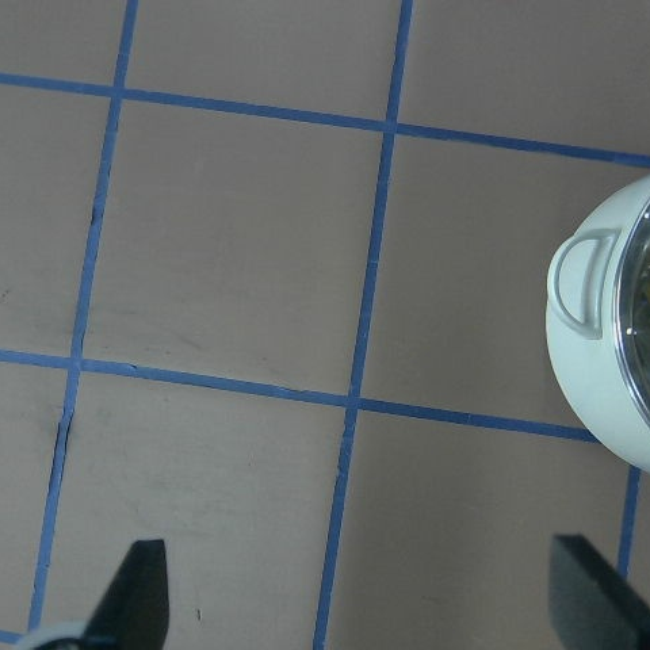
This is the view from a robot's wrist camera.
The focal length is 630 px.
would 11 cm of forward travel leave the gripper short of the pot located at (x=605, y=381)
Yep
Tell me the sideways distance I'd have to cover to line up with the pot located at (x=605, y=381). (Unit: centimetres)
right by 18.8
